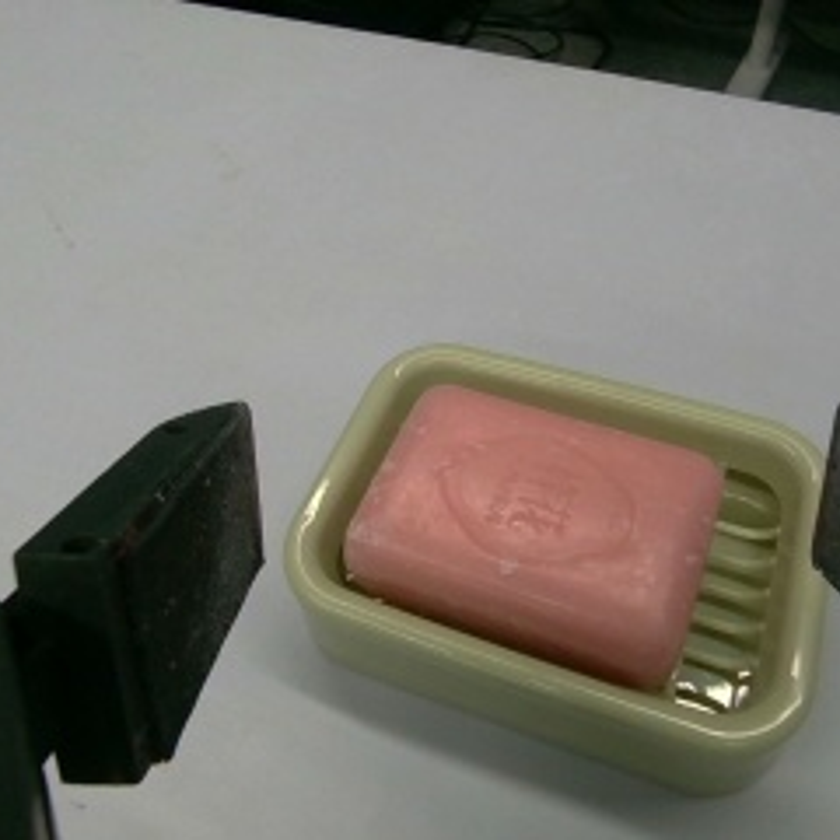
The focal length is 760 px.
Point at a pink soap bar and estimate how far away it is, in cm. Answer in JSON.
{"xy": [530, 533], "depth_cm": 16.5}
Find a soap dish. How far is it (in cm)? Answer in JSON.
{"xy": [694, 736], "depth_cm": 15.2}
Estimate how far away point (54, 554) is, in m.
0.064
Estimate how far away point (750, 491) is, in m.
0.199
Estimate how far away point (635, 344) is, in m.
0.252
